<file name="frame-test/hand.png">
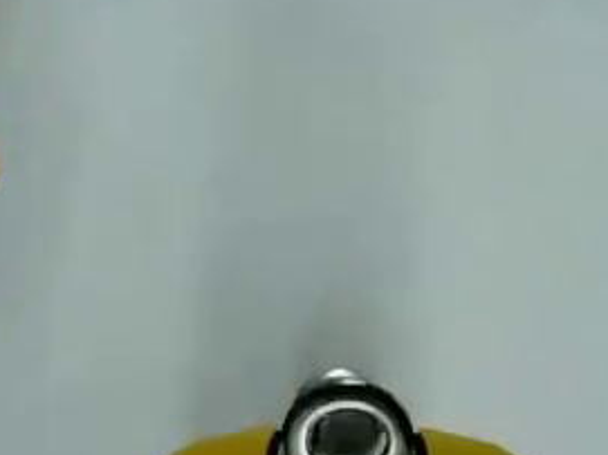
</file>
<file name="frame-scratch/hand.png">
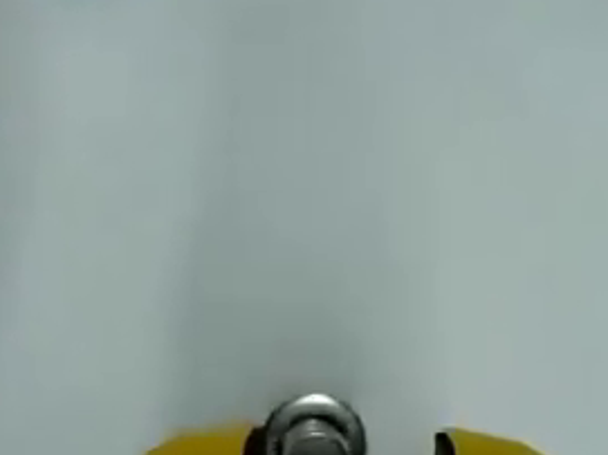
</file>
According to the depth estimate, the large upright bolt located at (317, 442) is 10.8 cm from the camera.
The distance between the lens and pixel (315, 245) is 19.1 cm.
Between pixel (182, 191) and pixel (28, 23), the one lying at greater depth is pixel (28, 23).
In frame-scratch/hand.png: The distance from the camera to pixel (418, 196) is 19.9 cm.
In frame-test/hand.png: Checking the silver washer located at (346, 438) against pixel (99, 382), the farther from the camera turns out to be pixel (99, 382).
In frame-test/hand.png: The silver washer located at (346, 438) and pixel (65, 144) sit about 19.6 cm from each other.
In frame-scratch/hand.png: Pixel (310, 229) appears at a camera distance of 19.4 cm.
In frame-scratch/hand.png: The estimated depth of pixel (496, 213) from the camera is 19.6 cm.
